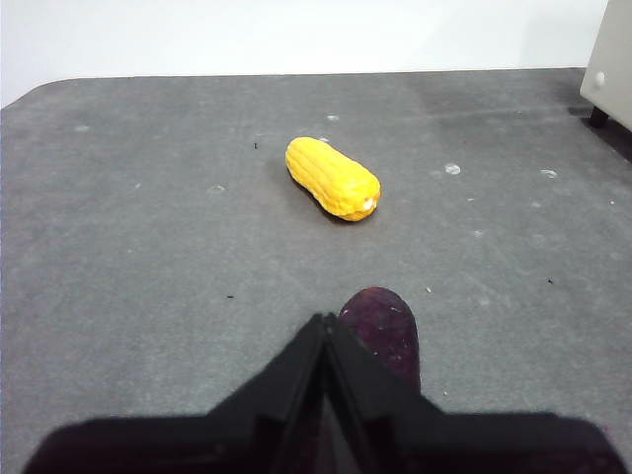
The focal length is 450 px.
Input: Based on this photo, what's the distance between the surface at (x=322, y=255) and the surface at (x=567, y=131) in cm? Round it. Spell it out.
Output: Thirty-seven centimetres.
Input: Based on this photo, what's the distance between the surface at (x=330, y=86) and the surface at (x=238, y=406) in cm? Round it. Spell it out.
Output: Sixty-five centimetres.
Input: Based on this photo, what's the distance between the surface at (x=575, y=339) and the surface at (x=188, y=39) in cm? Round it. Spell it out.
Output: Sixty-five centimetres.
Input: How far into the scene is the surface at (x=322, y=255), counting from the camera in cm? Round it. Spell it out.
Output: Thirty-four centimetres.
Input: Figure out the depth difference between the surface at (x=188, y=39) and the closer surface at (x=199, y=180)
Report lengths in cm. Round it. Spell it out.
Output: Twenty-four centimetres.
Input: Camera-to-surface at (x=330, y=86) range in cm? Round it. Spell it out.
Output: Sixty-seven centimetres.
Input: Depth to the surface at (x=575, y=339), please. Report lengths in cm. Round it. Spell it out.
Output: Twenty-seven centimetres.
